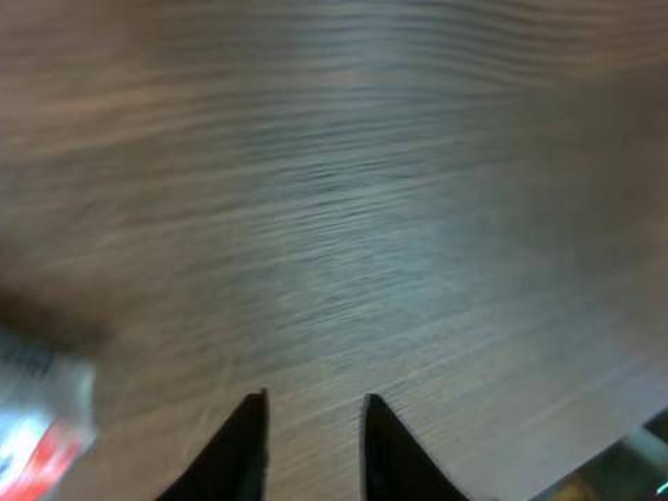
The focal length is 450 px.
the surface at [441, 132] depth value (cm): 13.4
the surface at [317, 227] depth (cm): 13.0
the surface at [255, 54] → the surface at [646, 252] length (cm): 25.5
the surface at [439, 379] z-depth (cm): 21.5
more remote of the surface at [255, 54] and the surface at [646, 252]: surface at [646, 252]
the surface at [351, 238] camera depth (cm): 13.9
the surface at [439, 379] to the surface at [466, 420] straight line (cm): 6.1
